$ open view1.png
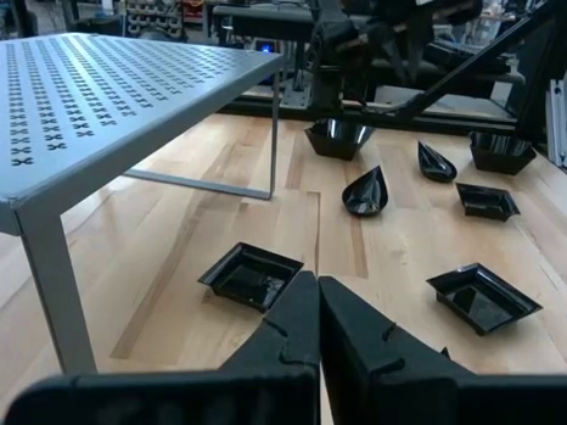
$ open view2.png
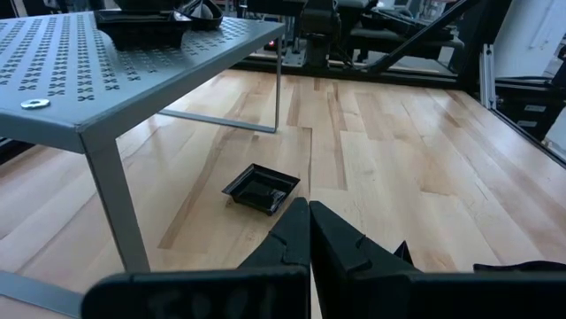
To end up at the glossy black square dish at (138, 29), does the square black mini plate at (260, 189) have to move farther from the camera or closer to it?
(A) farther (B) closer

B

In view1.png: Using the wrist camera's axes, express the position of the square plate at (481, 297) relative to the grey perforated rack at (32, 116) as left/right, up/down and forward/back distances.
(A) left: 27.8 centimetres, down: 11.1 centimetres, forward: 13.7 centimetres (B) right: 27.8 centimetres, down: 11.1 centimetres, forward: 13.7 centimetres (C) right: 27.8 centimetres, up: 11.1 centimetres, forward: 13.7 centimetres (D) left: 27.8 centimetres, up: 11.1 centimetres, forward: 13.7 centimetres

B

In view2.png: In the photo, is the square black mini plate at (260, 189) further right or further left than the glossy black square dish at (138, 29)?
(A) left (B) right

B

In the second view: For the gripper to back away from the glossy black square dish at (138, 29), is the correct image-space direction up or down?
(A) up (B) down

B

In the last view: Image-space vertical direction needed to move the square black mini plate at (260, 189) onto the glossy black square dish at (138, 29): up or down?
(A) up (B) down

A

